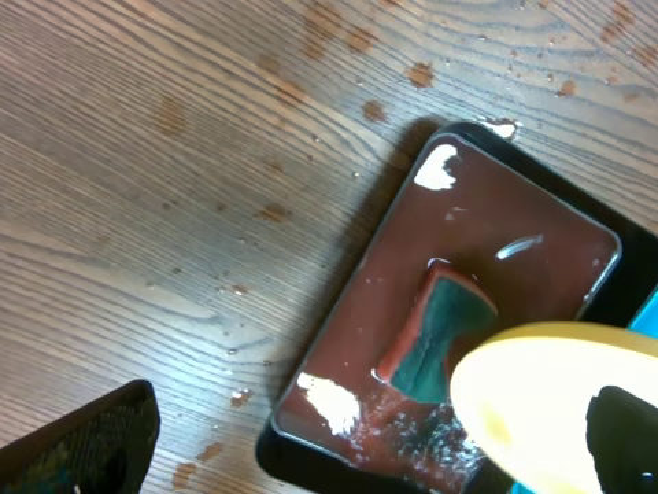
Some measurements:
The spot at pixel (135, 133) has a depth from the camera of twenty-nine centimetres.
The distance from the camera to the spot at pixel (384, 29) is twenty-eight centimetres.
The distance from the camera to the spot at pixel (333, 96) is twenty-nine centimetres.
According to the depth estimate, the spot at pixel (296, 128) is twenty-nine centimetres from the camera.
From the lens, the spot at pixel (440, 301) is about thirty-one centimetres away.
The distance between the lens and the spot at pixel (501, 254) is thirty-one centimetres.
